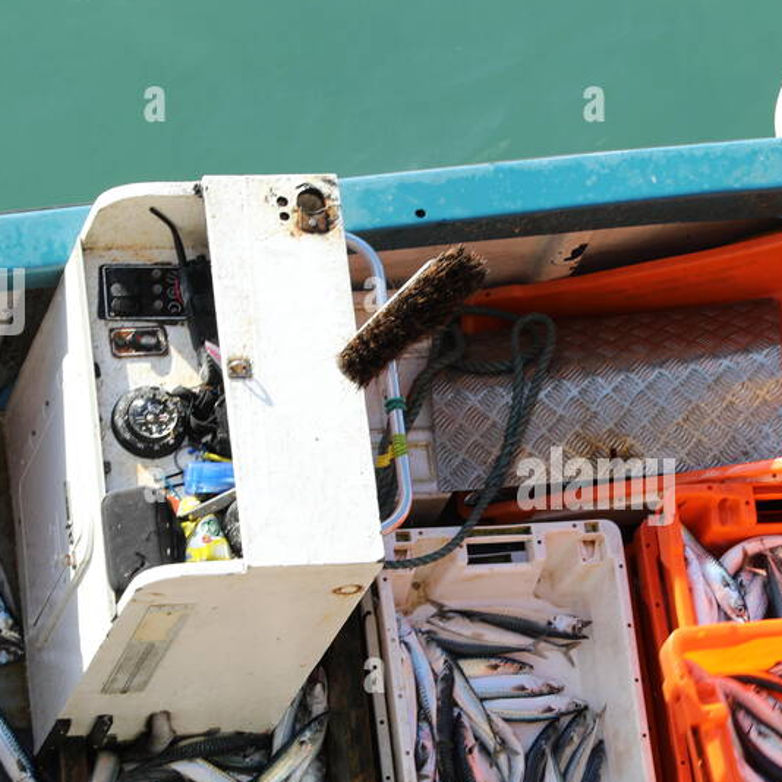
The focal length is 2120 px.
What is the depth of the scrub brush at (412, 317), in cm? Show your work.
Edge pixels: (348, 379), (475, 255)
Physical span across the line of sight ≈ 38.0 cm
Span in pixels = √((475 - 348)² + (379 - 255)²) = 177 px
Distance = focal length · physical span / span in pixels = 2120 · 38.0 / 177 = 455.1 cm
